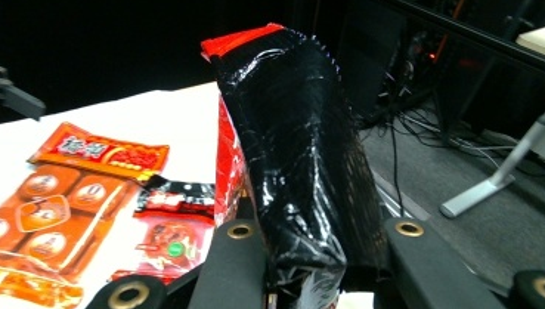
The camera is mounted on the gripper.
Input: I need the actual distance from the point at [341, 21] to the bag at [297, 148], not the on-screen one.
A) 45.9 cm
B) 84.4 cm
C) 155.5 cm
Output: C
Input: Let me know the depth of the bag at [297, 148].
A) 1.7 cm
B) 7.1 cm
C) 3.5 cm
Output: B
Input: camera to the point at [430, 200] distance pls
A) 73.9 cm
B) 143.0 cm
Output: B
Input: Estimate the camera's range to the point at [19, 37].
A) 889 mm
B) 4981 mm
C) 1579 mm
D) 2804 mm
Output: A
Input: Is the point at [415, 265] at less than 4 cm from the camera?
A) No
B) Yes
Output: A
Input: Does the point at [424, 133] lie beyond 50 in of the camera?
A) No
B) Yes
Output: B
